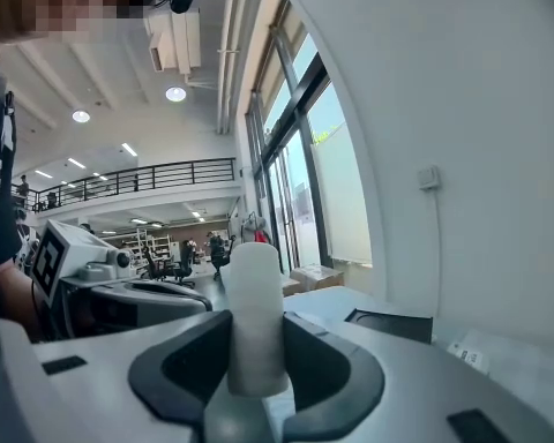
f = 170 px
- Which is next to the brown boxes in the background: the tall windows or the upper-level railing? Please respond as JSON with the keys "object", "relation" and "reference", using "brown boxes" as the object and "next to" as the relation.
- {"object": "brown boxes", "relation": "next to", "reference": "tall windows"}
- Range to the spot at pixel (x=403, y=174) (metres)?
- 0.73m.
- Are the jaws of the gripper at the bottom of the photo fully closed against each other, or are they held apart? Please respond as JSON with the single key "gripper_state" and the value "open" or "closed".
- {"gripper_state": "open"}
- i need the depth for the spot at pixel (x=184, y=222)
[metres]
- 5.43m.
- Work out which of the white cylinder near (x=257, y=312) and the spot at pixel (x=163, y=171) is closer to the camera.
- The white cylinder near (x=257, y=312).
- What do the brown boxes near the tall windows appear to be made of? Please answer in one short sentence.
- They appear to be made of cardboard.
